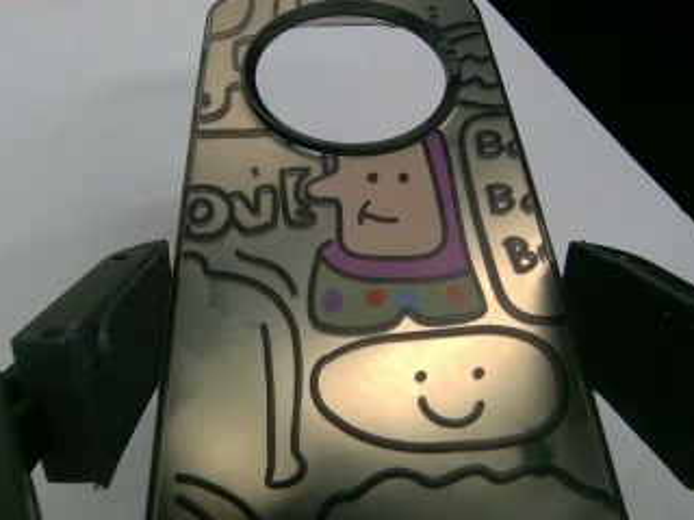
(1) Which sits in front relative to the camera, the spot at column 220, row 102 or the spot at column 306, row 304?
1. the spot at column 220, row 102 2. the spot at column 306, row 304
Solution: 2
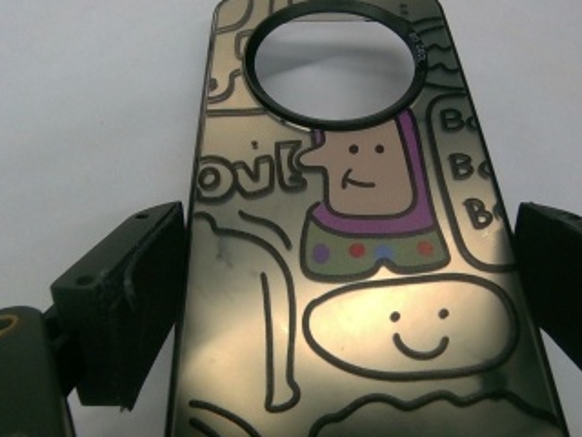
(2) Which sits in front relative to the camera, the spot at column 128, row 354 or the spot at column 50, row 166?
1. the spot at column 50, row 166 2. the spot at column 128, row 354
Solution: 2
